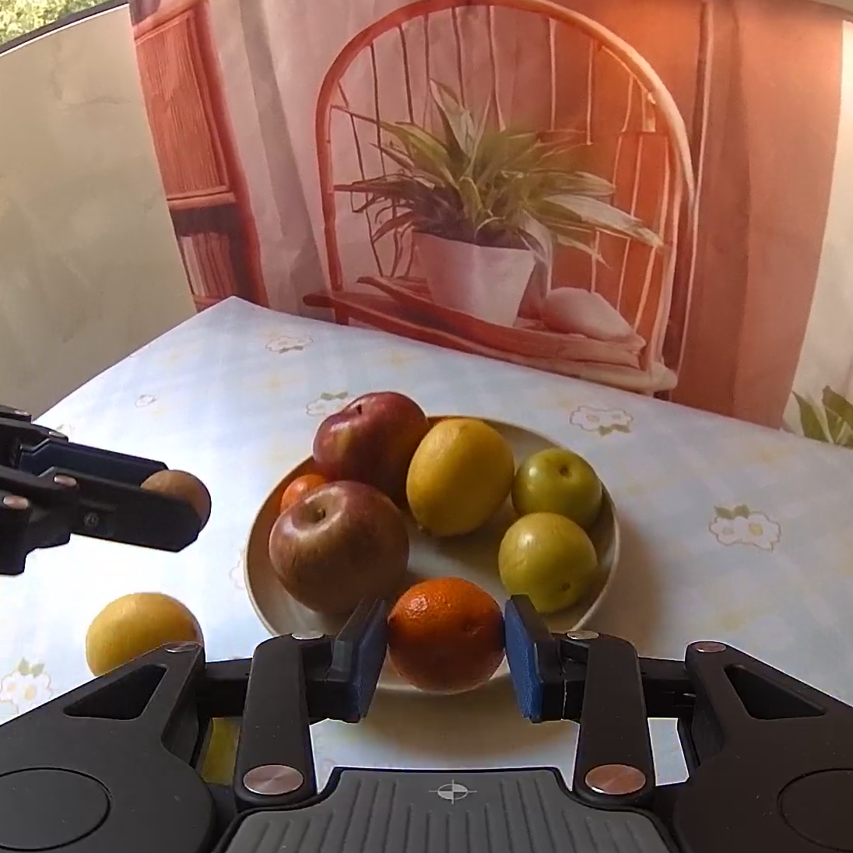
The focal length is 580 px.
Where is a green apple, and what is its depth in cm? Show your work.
Pixel: (548, 559)
Endpoints: (505, 534), (588, 587)
Span in the image = sqrt((588 - 505)**2 + (587 - 534)**2) = 98 px
True span ~ 4.6 cm
Depth = focal length * true span / span in the image = 580 * 4.6 / 98 = 27.2 cm
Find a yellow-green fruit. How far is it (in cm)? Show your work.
Pixel: (461, 472)
Endpoints: (424, 528), (491, 427)
Span in the image = sqrt((491 - 424)**2 + (528 - 427)**2) = 121 px
True span ~ 6.4 cm
Depth = focal length * true span / span in the image = 580 * 6.4 / 121 = 30.7 cm
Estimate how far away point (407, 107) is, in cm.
48.3
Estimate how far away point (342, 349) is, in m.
0.526
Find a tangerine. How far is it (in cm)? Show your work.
Pixel: (444, 630)
Endpoints: (445, 577), (445, 692)
Span in the image = 692 - 577 = 115 px
True span ~ 2.9 cm
Depth = focal length * true span / span in the image = 580 * 2.9 / 115 = 14.6 cm
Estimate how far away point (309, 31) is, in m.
0.467
